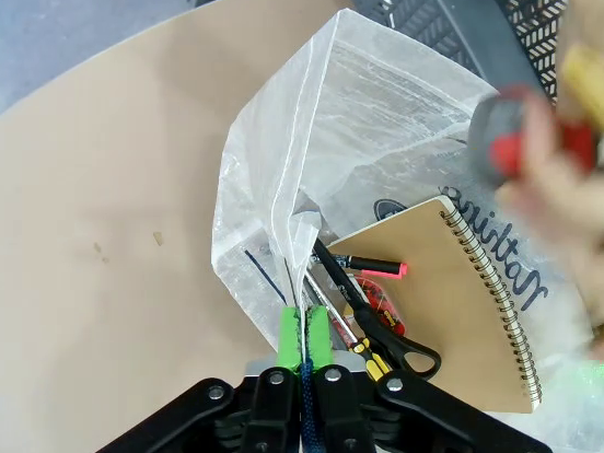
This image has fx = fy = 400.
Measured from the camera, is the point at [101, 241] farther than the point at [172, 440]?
yes
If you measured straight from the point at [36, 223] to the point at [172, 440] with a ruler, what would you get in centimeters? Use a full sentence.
The real-world distance between the point at [36, 223] and the point at [172, 440] is approximately 33.6 cm.
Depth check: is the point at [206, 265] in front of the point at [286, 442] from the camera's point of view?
no
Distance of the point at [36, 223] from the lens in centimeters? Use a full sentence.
The point at [36, 223] has a depth from the camera of 32.5 cm.
